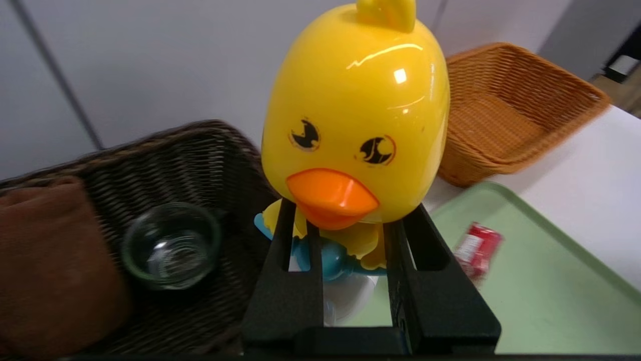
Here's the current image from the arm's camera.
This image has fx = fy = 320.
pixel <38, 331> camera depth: 0.213 m
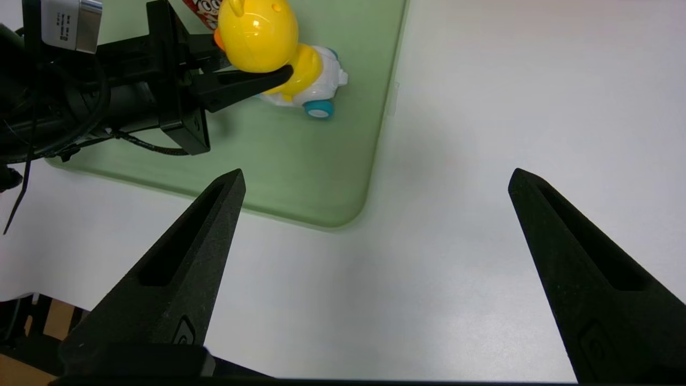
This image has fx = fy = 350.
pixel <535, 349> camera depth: 0.267 m
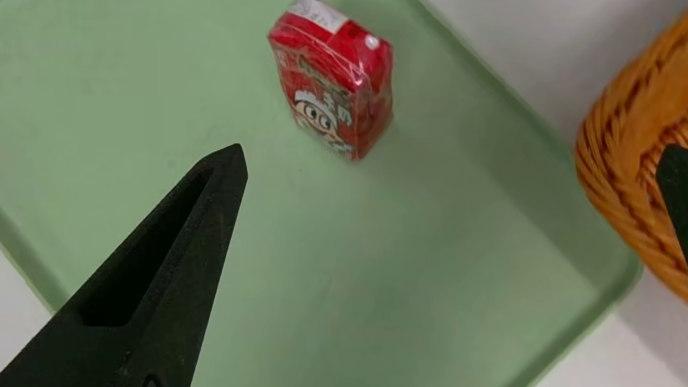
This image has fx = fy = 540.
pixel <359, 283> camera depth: 0.300 m
